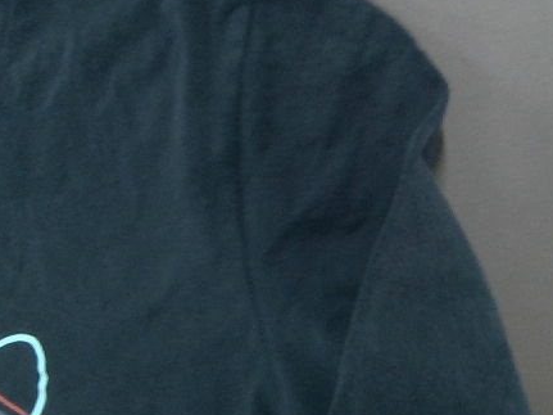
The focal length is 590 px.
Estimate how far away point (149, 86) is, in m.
0.25
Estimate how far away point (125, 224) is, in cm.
25.7
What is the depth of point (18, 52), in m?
0.27
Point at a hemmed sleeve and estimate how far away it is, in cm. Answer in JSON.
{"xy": [385, 335], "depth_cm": 19.9}
